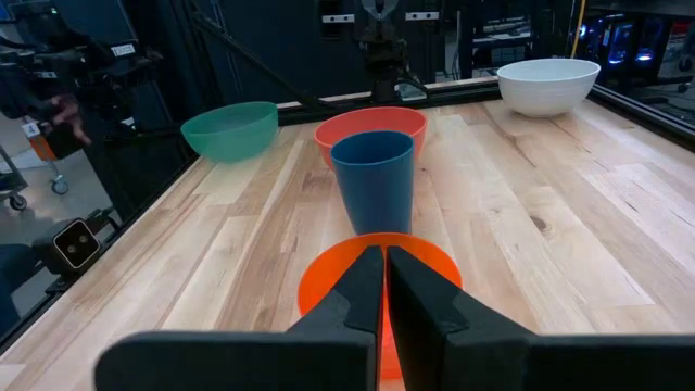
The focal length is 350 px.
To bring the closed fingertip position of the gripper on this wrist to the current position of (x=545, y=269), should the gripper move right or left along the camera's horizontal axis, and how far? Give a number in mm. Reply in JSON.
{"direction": "right", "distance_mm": 159}

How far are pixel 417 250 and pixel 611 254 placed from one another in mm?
174

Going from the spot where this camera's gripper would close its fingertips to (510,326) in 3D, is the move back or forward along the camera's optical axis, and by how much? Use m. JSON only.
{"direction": "back", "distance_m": 0.048}

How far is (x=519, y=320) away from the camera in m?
0.26

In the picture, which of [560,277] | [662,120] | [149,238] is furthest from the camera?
[662,120]

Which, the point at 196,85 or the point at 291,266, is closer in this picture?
the point at 291,266

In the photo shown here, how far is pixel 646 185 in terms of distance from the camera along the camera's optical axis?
384mm

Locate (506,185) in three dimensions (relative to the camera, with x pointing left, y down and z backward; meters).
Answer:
(-0.191, -0.016, -0.426)

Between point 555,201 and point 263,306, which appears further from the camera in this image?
point 555,201

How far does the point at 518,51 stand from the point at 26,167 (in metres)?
4.61

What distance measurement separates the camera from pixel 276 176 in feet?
1.78

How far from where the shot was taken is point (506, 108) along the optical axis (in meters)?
0.66

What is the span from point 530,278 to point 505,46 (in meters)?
2.70

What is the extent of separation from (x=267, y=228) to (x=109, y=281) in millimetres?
176

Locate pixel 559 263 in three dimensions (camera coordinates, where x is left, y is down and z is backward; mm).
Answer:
(-184, 56, -305)

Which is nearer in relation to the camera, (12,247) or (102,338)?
(102,338)

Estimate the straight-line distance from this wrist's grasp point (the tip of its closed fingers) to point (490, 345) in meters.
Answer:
0.06

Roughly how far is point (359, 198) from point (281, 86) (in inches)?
19.02

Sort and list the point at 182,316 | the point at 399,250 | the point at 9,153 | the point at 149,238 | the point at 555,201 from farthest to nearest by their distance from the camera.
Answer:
1. the point at 9,153
2. the point at 149,238
3. the point at 555,201
4. the point at 182,316
5. the point at 399,250

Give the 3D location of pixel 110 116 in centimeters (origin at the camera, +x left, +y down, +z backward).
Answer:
(52.1, -17.9, -76.2)

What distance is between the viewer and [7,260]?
1.31m

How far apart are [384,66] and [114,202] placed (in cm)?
248.5

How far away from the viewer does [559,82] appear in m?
0.52

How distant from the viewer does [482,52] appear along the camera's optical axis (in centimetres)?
259.3

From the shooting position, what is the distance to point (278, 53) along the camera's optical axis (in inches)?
58.29

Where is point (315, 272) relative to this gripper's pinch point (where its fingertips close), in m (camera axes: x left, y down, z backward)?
(0.037, 0.040, -0.171)

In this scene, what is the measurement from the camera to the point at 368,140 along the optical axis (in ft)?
1.18
